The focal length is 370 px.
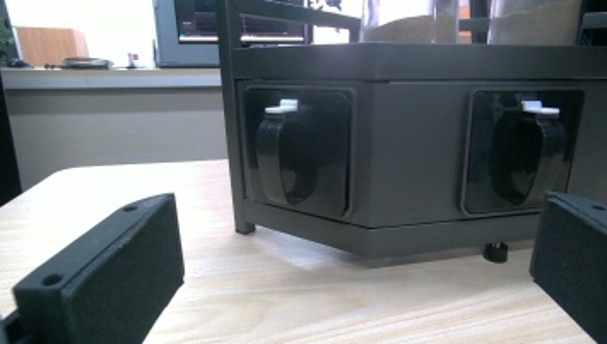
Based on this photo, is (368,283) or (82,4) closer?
(368,283)

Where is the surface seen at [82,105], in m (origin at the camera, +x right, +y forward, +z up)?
(-0.826, 1.431, 0.249)

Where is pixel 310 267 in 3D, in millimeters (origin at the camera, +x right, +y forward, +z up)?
(4, 183, -48)

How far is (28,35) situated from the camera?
312.5 cm

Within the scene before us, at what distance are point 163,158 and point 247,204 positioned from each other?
1457 mm

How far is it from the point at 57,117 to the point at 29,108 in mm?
87

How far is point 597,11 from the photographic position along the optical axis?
1294 millimetres

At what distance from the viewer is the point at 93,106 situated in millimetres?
1441

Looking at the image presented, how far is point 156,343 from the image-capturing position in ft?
0.427

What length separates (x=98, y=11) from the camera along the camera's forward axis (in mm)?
3297

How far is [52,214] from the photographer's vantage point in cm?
26.3

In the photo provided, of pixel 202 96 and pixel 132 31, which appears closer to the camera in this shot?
pixel 202 96

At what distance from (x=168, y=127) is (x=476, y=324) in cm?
153.7

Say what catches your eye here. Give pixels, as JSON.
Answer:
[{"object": "tray wall", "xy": [411, 148]}]

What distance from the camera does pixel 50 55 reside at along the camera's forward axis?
3.180 m

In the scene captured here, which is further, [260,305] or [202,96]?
[202,96]

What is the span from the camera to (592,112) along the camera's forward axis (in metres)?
0.193

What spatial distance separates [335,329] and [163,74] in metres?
1.501
